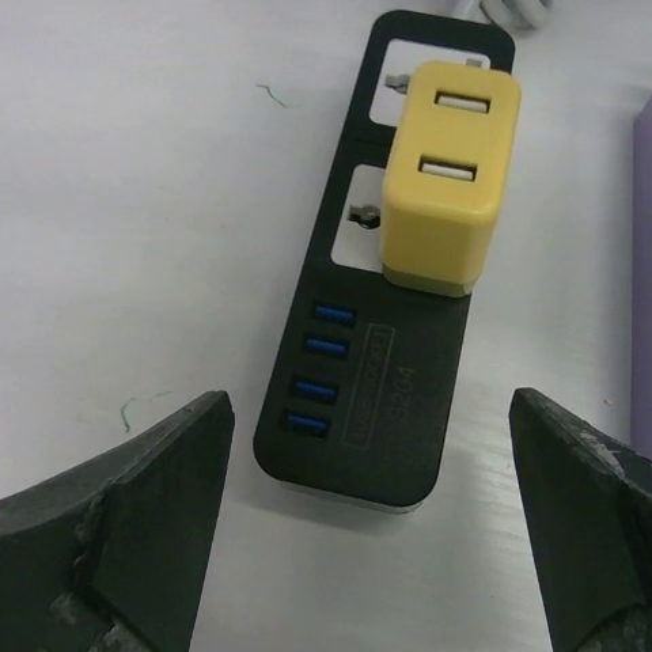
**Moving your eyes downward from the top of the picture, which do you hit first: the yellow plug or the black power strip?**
the yellow plug

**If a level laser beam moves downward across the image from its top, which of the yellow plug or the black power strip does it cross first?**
the yellow plug

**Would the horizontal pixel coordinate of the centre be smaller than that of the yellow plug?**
yes

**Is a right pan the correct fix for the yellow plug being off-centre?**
yes

